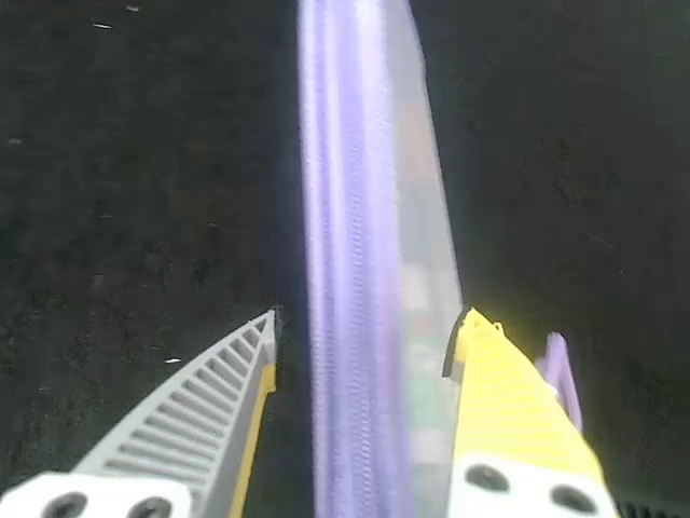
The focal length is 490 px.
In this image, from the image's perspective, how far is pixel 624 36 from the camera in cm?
29.8

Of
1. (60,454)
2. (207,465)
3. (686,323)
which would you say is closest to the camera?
(207,465)

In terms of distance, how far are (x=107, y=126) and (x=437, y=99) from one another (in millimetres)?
161

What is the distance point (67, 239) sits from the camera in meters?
0.201

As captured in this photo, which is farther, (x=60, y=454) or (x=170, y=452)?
(x=60, y=454)

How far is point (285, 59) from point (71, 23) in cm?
9.5

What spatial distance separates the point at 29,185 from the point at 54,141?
0.021 metres

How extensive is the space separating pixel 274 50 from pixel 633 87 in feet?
0.701

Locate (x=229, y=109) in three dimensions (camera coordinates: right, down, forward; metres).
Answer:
(-0.048, -0.066, 0.226)

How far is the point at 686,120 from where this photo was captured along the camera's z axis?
0.980 ft

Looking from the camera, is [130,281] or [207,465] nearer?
[207,465]

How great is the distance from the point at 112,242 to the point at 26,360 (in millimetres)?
55

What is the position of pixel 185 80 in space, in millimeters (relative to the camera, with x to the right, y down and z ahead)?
(-67, -78, 222)

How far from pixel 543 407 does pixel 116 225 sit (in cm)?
17.7

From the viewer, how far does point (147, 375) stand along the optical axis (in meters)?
0.199

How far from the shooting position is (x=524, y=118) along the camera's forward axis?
270 mm

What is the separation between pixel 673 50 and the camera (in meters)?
0.306

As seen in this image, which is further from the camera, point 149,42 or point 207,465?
point 149,42

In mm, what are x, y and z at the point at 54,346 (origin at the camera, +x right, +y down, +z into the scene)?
(-109, 37, 193)

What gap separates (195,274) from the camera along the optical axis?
0.210 meters

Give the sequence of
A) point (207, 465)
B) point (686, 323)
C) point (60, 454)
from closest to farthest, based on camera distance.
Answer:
point (207, 465)
point (60, 454)
point (686, 323)

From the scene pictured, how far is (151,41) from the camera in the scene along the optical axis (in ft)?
0.728

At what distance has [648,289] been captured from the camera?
0.898 feet
